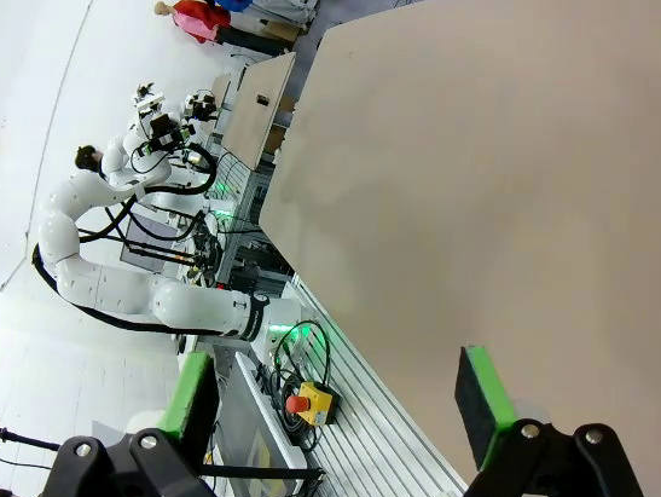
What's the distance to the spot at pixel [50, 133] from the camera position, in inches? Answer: 174.3 in.
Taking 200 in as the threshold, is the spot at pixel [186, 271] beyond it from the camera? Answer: No.
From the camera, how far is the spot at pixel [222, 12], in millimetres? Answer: 4623 mm.
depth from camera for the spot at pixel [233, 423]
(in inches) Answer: 50.9 in.
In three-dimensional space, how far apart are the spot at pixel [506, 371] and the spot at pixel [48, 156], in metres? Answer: 5.590 m.
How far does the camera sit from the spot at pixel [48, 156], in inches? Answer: 177.3 in.
